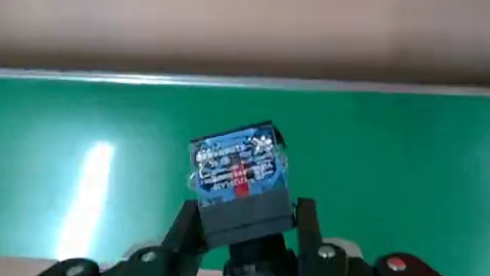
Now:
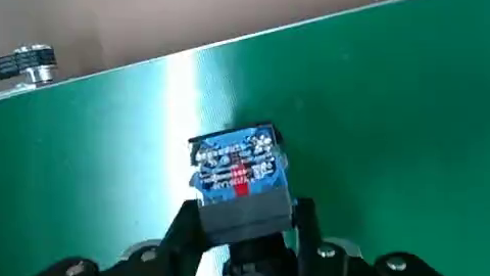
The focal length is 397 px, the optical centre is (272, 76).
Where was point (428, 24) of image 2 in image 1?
[133, 97]
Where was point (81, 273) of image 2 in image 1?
on the gripper
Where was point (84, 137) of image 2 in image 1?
out of view
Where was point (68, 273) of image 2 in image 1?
on the gripper
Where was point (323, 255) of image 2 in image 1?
on the gripper
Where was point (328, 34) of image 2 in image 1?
[79, 88]
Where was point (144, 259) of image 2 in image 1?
on the gripper
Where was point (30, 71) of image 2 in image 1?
out of view
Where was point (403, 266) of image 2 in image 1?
on the gripper
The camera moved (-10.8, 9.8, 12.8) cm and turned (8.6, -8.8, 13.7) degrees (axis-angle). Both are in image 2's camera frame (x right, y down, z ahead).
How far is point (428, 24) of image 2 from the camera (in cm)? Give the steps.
In image 1: (133, 97)
Lens distortion: small
With the camera's turn undone = (133, 97) rotated by (-8.6, 8.8, -13.7) degrees = (211, 180)
Shift in x = 211 - 428 = -217 px
Pixels from centre = 211 - 272 = -61 px
Depth = (focal length * move right - pixels from centre * move ahead) / shift = (397 * (-10.8) - (-61) * 12.8) / (-217) = (-4287.6 - (-780.8)) / (-217) = -3506.8 / (-217) = 16.2 cm
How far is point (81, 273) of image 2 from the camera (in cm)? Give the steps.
In image 1: it moves with the camera, so can't triangulate
Depth ≈ 10.1 cm
